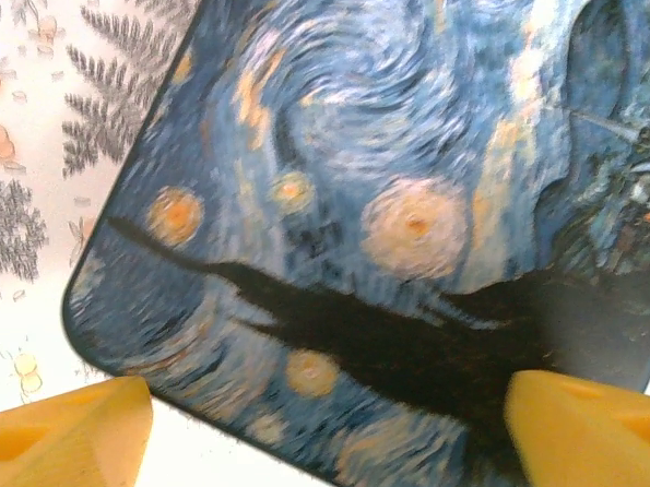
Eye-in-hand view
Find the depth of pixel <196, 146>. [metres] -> Approximately 0.098 m.
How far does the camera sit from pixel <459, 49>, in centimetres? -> Approximately 9.1 cm.
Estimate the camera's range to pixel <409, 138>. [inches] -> Approximately 3.6 in.
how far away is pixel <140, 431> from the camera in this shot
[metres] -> Approximately 0.092 m.
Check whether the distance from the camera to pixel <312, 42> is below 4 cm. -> Nope.
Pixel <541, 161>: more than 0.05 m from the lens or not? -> Yep.
